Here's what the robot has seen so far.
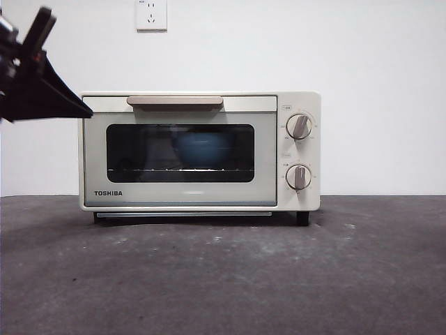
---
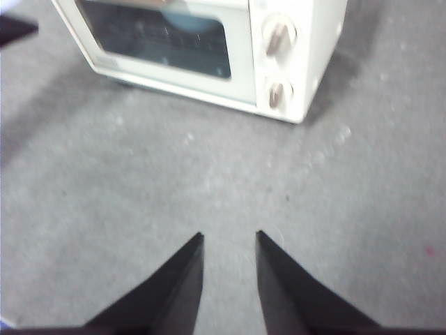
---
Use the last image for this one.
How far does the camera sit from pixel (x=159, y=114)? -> 497mm
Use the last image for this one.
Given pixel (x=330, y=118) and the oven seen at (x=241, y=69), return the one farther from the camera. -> pixel (x=330, y=118)
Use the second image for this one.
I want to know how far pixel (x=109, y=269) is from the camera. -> 366mm
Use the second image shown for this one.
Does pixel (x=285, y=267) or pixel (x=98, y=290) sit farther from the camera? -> pixel (x=98, y=290)
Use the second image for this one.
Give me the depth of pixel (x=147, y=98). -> 519mm
